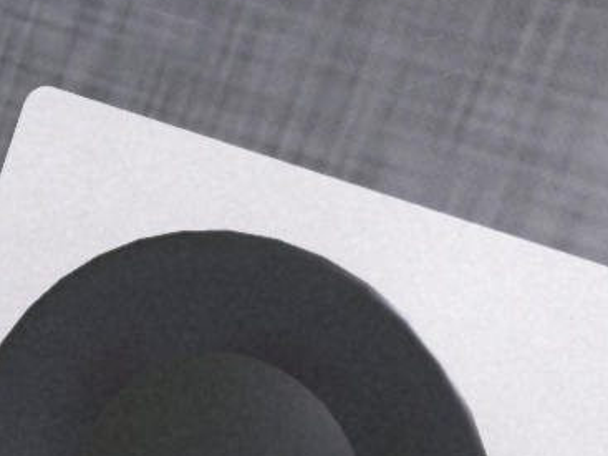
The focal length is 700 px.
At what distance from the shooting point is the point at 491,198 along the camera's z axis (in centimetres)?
20.8

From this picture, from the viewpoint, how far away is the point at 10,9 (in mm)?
256

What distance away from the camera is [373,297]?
0.194 meters

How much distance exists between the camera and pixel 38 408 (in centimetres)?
22.1

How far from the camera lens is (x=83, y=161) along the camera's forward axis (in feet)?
0.791

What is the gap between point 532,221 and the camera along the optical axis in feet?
0.669

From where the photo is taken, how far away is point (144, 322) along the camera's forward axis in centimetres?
21.7

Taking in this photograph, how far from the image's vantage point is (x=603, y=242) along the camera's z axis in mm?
199

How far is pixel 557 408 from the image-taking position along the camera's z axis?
19.5cm
